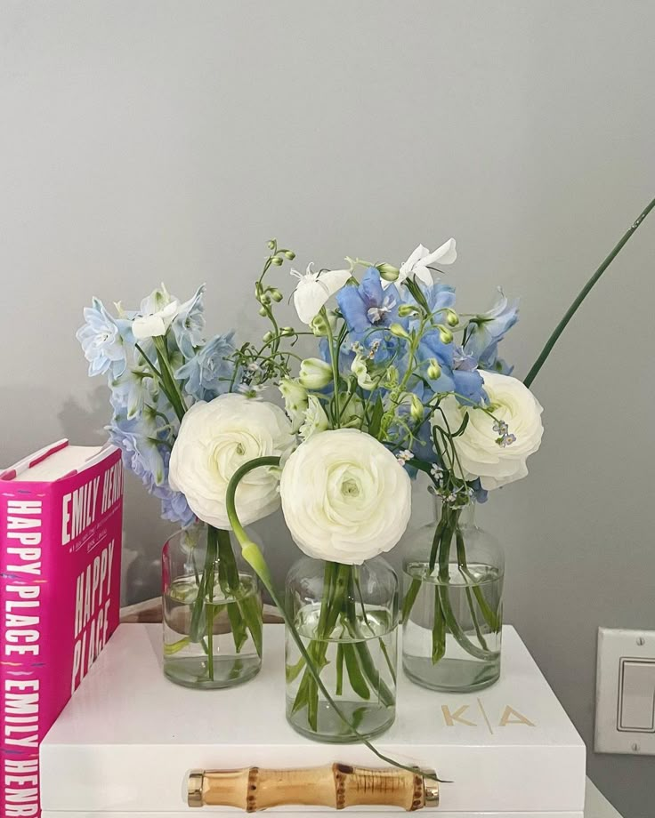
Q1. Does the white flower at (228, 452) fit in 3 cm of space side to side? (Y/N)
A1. N

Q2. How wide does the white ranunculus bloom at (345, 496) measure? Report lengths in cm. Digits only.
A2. 7.7

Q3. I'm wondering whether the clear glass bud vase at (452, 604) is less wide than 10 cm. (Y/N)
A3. Y

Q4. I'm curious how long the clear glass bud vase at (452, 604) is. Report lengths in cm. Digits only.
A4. 12.3

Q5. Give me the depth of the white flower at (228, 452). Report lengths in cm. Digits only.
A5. 78.0

